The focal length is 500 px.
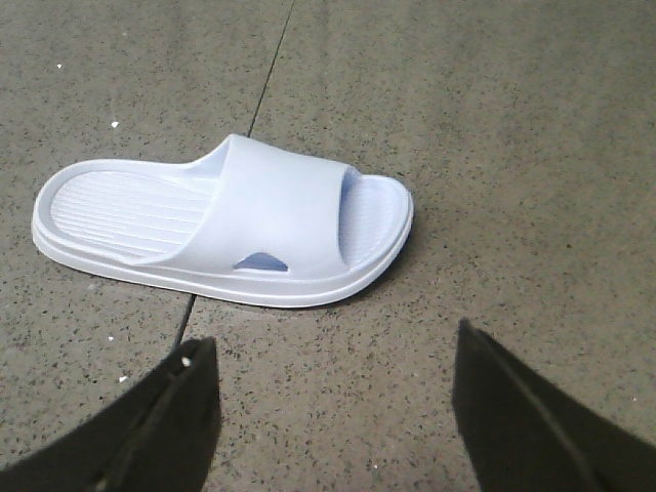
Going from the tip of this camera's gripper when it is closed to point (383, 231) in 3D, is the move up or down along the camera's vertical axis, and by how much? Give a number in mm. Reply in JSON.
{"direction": "up", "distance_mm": 34}

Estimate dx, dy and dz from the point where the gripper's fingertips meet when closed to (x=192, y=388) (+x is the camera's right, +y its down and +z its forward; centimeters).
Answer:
(-2.8, -0.2, -1.9)

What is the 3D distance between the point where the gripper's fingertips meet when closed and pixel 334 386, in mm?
163

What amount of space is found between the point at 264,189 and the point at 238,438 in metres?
0.13

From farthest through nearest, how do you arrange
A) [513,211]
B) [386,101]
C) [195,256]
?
[386,101]
[513,211]
[195,256]

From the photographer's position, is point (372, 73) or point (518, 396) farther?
point (372, 73)

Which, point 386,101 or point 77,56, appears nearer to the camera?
point 386,101

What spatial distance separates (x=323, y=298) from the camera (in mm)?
293

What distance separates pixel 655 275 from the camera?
32.5cm

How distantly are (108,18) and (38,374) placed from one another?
388mm

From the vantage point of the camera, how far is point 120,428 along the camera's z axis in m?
0.08

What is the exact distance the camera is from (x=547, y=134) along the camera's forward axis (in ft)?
1.36

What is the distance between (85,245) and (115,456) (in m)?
0.26

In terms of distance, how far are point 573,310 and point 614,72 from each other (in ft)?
0.94

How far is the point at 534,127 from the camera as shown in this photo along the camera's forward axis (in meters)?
0.42

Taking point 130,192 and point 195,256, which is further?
point 130,192

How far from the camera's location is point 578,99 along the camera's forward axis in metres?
0.45

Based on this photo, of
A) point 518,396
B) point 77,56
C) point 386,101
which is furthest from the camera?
point 77,56

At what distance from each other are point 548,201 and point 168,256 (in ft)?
0.86

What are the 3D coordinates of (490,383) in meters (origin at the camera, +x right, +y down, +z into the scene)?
(0.030, 0.027, 0.093)

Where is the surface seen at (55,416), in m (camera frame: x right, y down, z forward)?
(-0.136, 0.093, 0.259)

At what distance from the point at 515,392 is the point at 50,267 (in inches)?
12.13

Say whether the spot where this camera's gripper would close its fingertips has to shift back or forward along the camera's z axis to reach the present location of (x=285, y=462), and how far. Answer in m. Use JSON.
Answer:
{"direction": "forward", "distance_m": 0.131}

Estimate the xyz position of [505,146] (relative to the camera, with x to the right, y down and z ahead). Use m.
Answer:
(0.144, -0.070, 0.403)

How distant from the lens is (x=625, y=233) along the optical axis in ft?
1.14

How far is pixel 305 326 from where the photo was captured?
11.62 inches

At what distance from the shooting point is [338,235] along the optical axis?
0.958 ft
